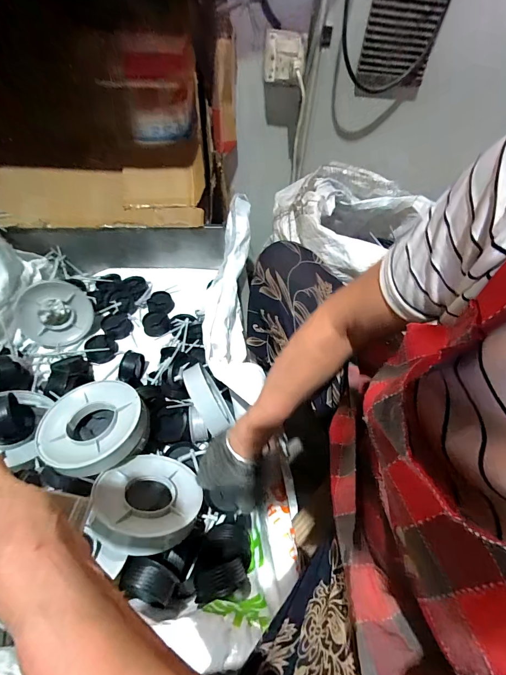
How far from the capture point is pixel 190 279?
1.033m

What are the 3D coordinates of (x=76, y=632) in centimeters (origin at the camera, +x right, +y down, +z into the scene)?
(-8.5, 14.2, 15.9)

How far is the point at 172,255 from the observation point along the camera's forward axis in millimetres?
1055

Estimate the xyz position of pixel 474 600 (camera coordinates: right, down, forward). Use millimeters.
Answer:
(116, 137, 164)

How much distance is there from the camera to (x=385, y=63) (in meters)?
0.700

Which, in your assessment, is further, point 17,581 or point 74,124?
point 74,124

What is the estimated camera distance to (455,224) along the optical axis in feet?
0.738

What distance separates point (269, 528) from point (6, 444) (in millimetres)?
475

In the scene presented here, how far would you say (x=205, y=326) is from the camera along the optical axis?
2.131 feet

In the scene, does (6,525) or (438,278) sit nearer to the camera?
(6,525)

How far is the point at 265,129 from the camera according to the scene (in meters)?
0.855

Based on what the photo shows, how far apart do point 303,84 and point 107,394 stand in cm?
77.9

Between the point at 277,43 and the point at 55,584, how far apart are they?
0.931 m

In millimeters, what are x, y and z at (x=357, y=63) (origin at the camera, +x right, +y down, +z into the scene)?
(225, -585, 693)

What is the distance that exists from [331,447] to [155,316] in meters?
0.673

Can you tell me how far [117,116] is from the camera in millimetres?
1004

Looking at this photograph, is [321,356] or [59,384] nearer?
[321,356]

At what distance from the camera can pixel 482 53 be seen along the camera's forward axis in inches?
27.87

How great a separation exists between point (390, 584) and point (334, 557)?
53mm

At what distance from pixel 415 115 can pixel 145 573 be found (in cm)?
107.9

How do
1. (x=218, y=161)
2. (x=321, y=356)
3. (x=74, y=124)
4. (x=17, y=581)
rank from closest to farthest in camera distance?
1. (x=17, y=581)
2. (x=321, y=356)
3. (x=218, y=161)
4. (x=74, y=124)

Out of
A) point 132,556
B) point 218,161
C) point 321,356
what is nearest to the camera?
point 321,356

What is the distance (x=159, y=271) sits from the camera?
1.042 metres
